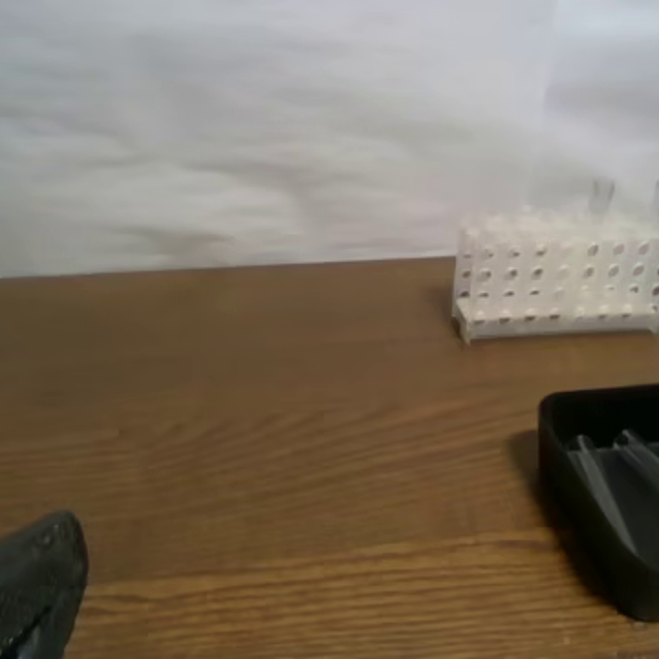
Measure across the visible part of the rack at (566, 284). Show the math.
Real span ≈ 10.0 cm
Opposite edges: (562, 212), (570, 331)
Apparent span = √((570 - 562)² + (331 - 212)²) = 119 px
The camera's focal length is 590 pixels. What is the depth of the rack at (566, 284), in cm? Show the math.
Distance = focal length × real span / apparent span = 590 × 10.0 / 119 = 49.6 cm
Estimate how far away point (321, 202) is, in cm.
60.9
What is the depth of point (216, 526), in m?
0.322
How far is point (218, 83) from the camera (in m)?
0.537
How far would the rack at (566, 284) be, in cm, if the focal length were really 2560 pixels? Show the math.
Distance = focal length × real span / apparent span = 2560 × 10.0 / 119 = 215.1 cm
